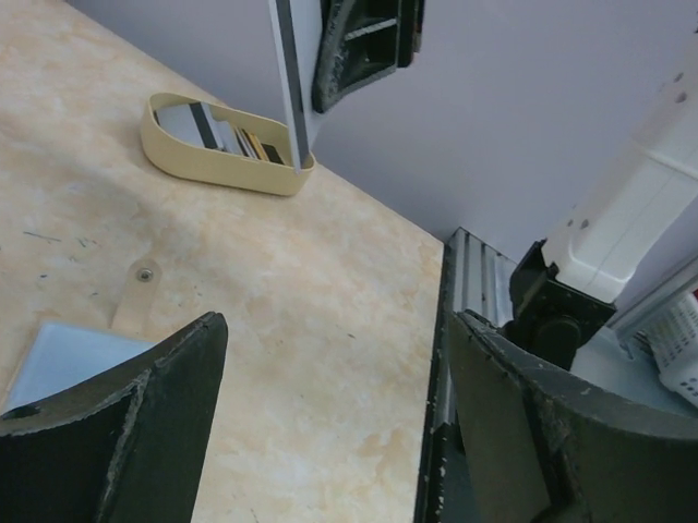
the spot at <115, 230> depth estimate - 37.6 cm.
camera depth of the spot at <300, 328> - 40.7 cm.
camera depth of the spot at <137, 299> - 31.9 cm.
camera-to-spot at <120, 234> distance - 37.5 cm.
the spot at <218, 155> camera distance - 46.0 cm.
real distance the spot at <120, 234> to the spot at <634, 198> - 39.0 cm.
